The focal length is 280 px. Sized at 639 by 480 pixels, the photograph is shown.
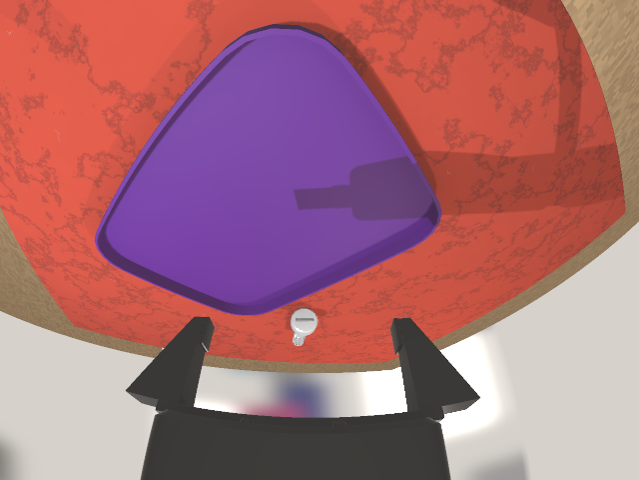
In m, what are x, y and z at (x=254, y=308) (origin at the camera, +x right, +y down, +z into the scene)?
(-0.088, 0.092, 0.359)

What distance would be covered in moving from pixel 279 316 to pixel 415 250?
0.750 feet

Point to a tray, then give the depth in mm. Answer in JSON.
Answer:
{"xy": [269, 180], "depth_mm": 198}

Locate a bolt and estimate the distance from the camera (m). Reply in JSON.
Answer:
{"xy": [303, 324], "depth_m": 0.373}

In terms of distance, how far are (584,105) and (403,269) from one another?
278 mm

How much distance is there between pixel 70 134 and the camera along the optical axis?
134 mm

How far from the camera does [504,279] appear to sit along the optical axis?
41.0 cm

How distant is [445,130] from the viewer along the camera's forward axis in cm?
17.6

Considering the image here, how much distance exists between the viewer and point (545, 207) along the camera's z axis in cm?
25.9

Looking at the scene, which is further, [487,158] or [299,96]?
[487,158]

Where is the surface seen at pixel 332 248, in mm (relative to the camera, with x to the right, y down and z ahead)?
(13, 8, 274)

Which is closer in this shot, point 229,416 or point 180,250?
point 229,416

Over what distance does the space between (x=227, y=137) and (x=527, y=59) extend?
21.7 centimetres

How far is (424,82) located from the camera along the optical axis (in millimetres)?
147

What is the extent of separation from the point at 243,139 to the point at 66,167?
15.9 cm

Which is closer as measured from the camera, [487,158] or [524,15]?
[524,15]

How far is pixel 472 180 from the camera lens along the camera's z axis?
8.60 inches

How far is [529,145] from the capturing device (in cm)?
18.6

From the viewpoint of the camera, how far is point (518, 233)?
0.30m
